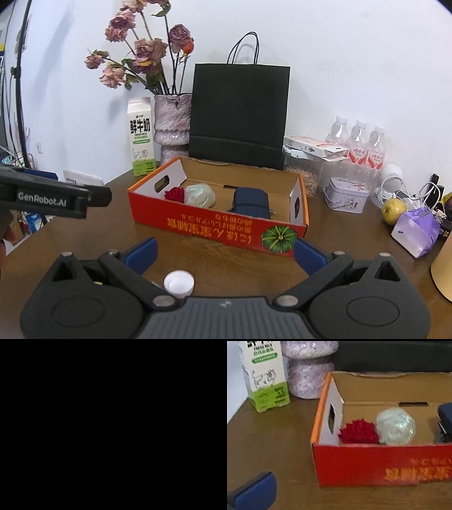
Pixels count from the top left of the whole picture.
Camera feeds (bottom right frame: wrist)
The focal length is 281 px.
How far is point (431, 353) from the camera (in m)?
0.523
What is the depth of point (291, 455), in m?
0.418
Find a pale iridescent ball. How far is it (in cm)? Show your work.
Pixel: (395, 425)
Edges: (375, 427), (415, 425)
Apparent span = √((415 − 375)² + (427 − 425)²) = 40 px
Actual span ≈ 5.9 cm
Depth = focal length × actual span / apparent span = 281 × 5.9 / 40 = 41.4 cm
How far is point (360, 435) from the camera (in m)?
0.421
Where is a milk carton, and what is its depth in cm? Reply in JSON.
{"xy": [261, 350], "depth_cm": 48.5}
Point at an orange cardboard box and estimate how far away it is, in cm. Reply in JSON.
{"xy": [427, 464], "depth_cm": 34.0}
